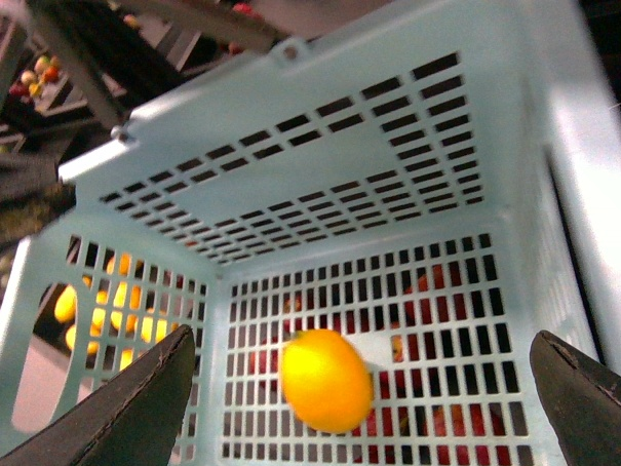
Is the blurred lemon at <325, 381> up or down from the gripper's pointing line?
Move the gripper down.
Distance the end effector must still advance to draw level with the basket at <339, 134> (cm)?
19 centimetres from the fingertips.
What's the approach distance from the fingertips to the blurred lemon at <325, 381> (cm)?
Estimated 15 centimetres.
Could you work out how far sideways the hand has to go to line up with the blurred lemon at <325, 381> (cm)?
1 centimetre left, approximately.
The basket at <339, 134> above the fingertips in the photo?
Yes.
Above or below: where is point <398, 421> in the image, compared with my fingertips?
In the image, point <398, 421> is below the fingertips.
